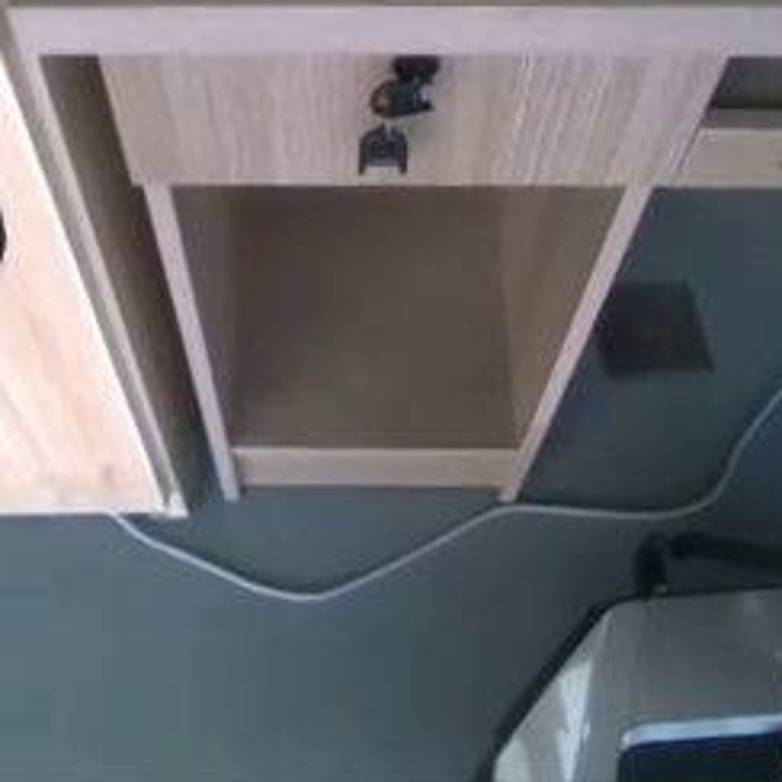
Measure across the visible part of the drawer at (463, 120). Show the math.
Physical size ≈ 28.5 cm
Opposite edges: (116, 120), (697, 120)
Apparent size = 697 - 116 = 581 px
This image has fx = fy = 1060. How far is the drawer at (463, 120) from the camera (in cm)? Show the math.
Depth = focal length · physical size / apparent size = 1060 · 28.5 / 581 = 52.0 cm
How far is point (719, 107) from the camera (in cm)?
55.6
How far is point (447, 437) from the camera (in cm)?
95.2
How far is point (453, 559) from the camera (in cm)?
101.5
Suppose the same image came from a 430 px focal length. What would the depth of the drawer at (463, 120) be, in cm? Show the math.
Depth = focal length · physical size / apparent size = 430 · 28.5 / 581 = 21.1 cm
